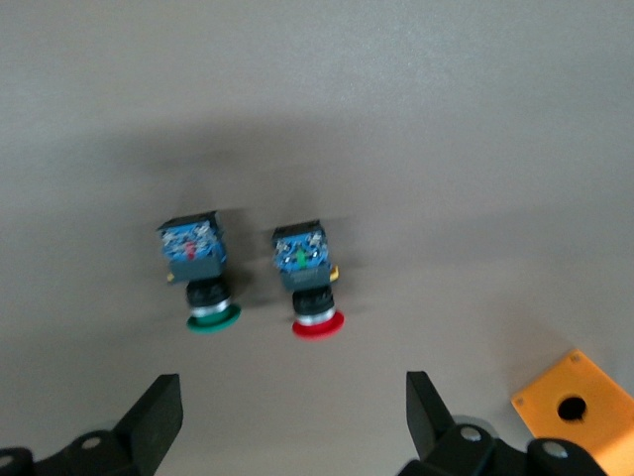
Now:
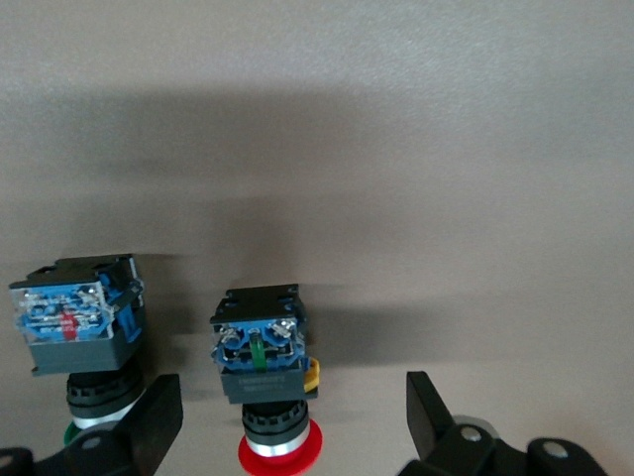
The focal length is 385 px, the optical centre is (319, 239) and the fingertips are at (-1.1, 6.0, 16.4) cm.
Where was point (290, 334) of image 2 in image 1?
[319, 243]
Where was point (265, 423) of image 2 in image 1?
[308, 302]
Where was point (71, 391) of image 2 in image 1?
[191, 292]
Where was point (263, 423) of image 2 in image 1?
[306, 302]
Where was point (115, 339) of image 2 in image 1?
[216, 257]
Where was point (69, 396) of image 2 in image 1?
[190, 296]
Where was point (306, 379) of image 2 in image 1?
[331, 273]
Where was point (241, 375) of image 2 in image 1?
[291, 272]
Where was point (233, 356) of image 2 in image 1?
[286, 260]
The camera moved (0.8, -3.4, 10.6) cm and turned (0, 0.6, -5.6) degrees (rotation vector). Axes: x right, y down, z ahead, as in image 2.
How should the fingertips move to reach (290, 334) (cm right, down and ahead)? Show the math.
In image 1: (319, 243)
Lens distortion: small
Corrected for the turn = (319, 243) rotated by (0, -0.6, 5.6) degrees = (315, 243)
Parallax in y = 243 - 334 = -91 px
Pixels from centre = 243 - 239 = 4 px
Depth = (focal length * move down - pixels from centre * move ahead) / parallax = (385 * (-3.4) - 4 * 10.6) / (-91) = (-1309 - 42.4) / (-91) = -1351.4 / (-91) = 14.9 cm
Right of the camera = (x - centre x) * depth / focal length = (290 - 319) * 14.9 / 385 = -1.1 cm
Down from the camera = (y - centre y) * depth / focal length = (334 - 239) * 14.9 / 385 = 3.7 cm
Offset = (right, down, depth) - fingertips = (-1.1, 3.7, 14.9) - (-1.1, 6.0, 16.4) = (0.0, -2.3, -1.5) cm
Would the fingertips close on that exact spot? no
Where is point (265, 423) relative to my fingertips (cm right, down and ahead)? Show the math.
In image 1: (308, 302)
Lens distortion: small
Corrected for the turn = (308, 302) rotated by (0, -0.6, 5.6) degrees = (298, 300)
Parallax in y = 300 - 423 = -123 px
Pixels from centre = 300 - 239 = 61 px
Depth = (focal length * move down - pixels from centre * move ahead) / parallax = (385 * (-3.4) - 61 * 10.6) / (-123) = (-1309 - 646.6) / (-123) = -1955.6 / (-123) = 15.9 cm
Right of the camera = (x - centre x) * depth / focal length = (265 - 319) * 15.9 / 385 = -2.2 cm
Down from the camera = (y - centre y) * depth / focal length = (423 - 239) * 15.9 / 385 = 7.6 cm
Offset = (right, down, depth) - fingertips = (-2.2, 7.6, 15.9) - (-1.1, 6.0, 16.4) = (-1.1, 1.6, -0.5) cm
Would the fingertips close on that exact spot? maybe
